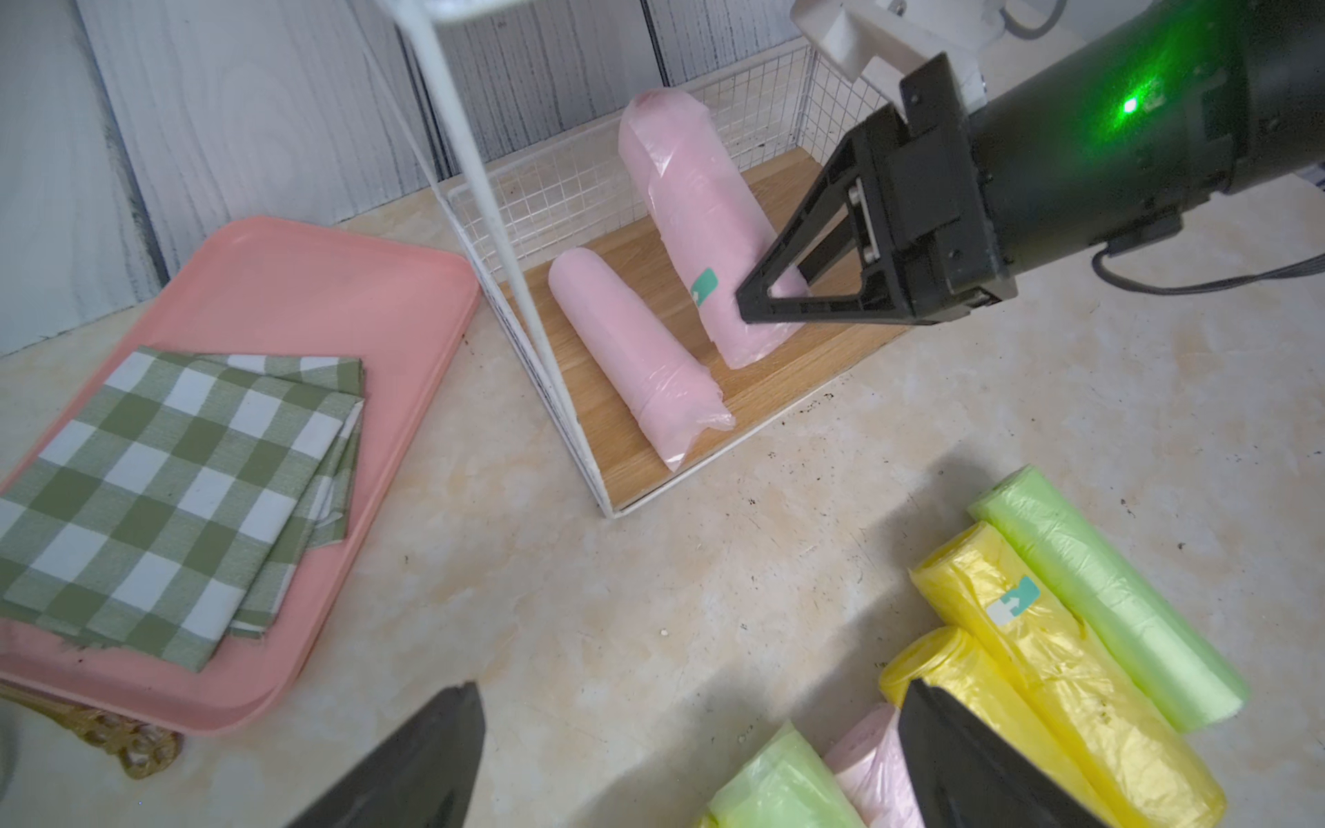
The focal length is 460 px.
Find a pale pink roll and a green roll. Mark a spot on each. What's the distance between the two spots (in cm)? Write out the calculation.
Pale pink roll: at (715, 228), depth ≈ 21.1 cm
Green roll: at (1180, 671), depth ≈ 21.4 cm
Difference across the image ≈ 28.6 cm
Depth difference = 21.4 - 21.1 = 0.3 cm
Straight-line distance = sqrt(difference across the image^2 + depth difference^2) = sqrt(28.6^2 + 0.3^2) = 28.6 cm
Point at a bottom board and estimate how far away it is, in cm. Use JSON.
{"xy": [825, 349], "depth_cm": 32.0}
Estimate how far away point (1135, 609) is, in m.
0.223
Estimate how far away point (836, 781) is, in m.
0.200
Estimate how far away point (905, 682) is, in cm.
21.9
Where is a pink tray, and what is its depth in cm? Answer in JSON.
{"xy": [283, 286], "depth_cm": 34.0}
